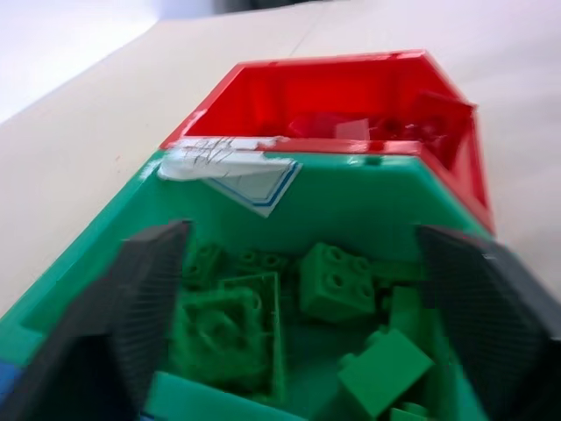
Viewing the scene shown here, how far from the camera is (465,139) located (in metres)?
0.219

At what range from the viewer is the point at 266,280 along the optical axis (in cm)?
17.9

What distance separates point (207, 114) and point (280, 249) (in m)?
0.103

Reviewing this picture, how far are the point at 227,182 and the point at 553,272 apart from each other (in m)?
0.175

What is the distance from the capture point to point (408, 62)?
23.4 cm

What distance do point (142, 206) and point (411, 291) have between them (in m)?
0.144

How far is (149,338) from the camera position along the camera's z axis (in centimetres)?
7.1

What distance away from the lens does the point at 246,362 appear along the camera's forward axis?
0.470 ft

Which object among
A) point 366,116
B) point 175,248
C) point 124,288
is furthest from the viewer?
point 366,116

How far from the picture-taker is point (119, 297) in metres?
0.061

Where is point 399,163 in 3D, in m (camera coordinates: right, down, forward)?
(0.053, -0.021, 0.153)

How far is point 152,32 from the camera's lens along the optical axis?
72.3 cm

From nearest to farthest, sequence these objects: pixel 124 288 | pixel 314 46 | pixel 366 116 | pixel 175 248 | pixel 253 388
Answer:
pixel 124 288
pixel 175 248
pixel 253 388
pixel 366 116
pixel 314 46

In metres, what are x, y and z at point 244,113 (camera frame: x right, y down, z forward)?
(-0.029, -0.078, 0.274)

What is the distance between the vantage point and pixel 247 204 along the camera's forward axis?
0.188 m

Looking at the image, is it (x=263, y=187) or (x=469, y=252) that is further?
(x=263, y=187)

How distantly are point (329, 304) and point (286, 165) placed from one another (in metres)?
0.070

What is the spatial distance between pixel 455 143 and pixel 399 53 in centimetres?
7.7

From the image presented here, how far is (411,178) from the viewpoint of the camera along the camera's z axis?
5.98 inches

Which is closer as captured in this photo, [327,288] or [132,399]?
[132,399]

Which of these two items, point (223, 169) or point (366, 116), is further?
point (366, 116)

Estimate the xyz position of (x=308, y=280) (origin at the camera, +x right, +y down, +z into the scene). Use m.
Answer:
(0.014, 0.035, 0.175)

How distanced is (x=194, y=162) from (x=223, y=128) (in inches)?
2.99
